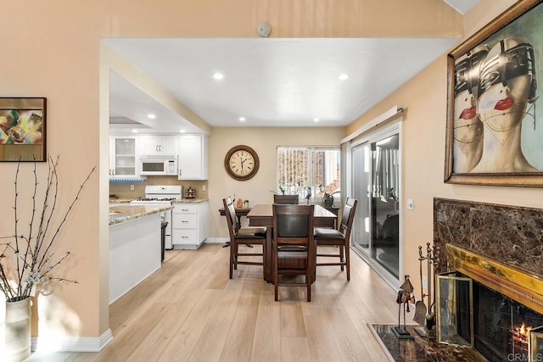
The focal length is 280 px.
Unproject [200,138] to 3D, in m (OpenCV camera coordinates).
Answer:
(-1.38, -0.83, 5.48)

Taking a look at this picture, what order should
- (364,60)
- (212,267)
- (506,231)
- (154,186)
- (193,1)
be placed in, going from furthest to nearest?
(154,186), (212,267), (364,60), (193,1), (506,231)

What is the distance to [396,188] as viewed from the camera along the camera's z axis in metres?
3.40

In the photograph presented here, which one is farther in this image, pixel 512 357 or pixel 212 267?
pixel 212 267

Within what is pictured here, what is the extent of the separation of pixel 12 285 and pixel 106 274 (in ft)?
2.15

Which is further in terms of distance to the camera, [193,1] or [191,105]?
[191,105]

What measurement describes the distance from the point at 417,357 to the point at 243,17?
104 inches

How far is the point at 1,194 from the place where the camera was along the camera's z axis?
7.02 ft

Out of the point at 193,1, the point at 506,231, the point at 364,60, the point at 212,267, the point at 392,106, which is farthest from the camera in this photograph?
the point at 212,267

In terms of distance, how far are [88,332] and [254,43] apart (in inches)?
100

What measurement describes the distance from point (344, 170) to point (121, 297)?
14.2ft

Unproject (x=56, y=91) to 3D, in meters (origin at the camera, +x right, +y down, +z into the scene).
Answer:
(-1.64, -0.69, 2.15)

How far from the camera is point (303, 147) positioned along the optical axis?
5785 millimetres

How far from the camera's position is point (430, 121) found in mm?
2492

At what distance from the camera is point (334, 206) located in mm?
5605

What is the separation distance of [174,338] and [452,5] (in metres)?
3.32

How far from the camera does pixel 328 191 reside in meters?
5.79

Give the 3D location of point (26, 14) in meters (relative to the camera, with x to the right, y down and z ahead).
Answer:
(-1.87, -1.27, 2.15)

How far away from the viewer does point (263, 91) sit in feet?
11.1

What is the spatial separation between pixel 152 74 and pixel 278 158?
3302 mm

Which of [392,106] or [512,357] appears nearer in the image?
[512,357]

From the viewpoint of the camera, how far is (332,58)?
8.08 feet

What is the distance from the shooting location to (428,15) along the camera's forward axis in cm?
210
